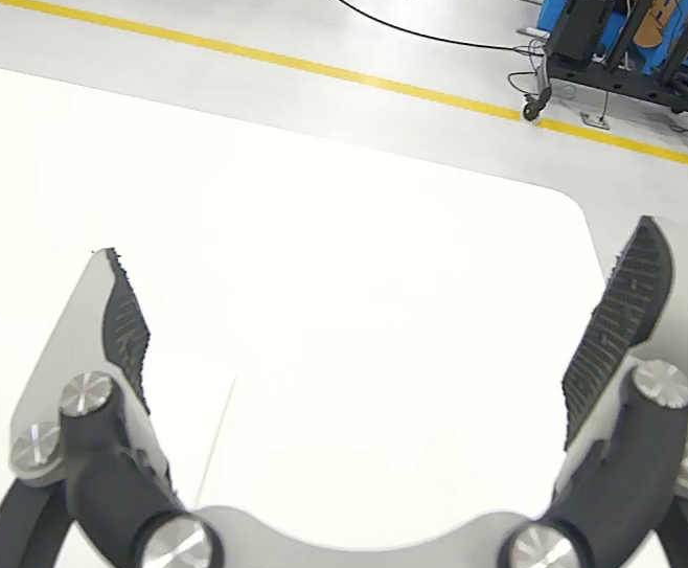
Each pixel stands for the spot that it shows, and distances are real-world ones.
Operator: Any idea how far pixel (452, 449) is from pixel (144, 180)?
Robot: ~319 mm.
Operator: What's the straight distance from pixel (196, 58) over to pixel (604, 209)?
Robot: ~1657 mm.
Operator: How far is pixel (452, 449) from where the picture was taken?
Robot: ~319 mm.
